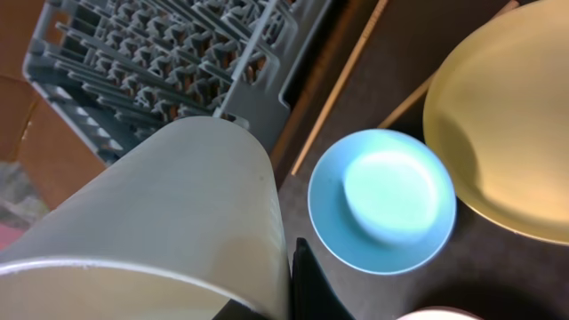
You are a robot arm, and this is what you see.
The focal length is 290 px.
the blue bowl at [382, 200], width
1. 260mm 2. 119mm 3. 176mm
2.
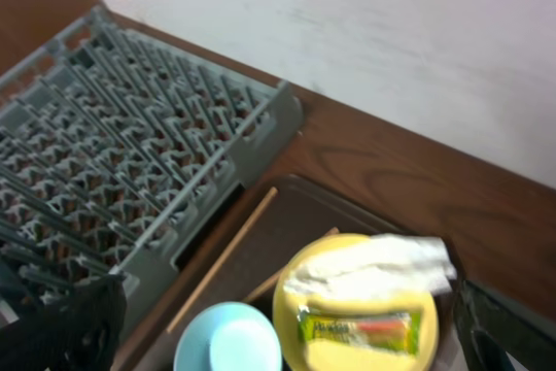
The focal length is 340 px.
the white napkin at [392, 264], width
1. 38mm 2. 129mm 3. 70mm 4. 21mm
3.
